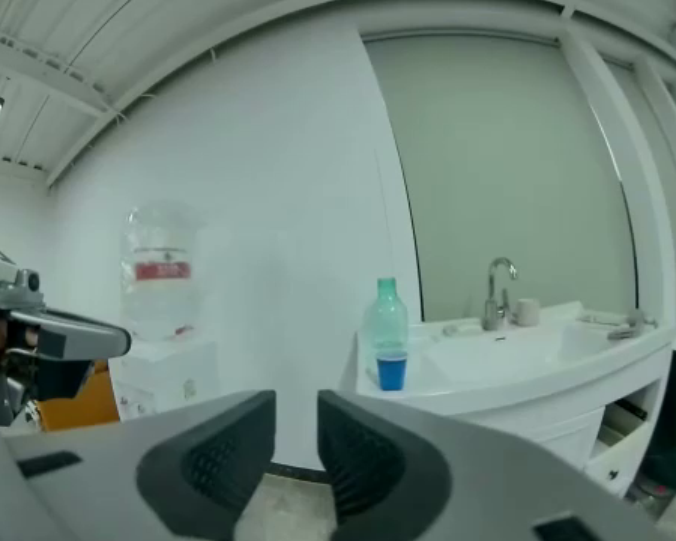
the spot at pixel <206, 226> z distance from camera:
1054mm.
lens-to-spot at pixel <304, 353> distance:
938mm.
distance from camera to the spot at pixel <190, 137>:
1125mm.
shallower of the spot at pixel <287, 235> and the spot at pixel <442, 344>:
The spot at pixel <442, 344>.
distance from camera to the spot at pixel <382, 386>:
456mm.
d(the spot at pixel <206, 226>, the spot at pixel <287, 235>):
479mm.
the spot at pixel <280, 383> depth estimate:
946mm.
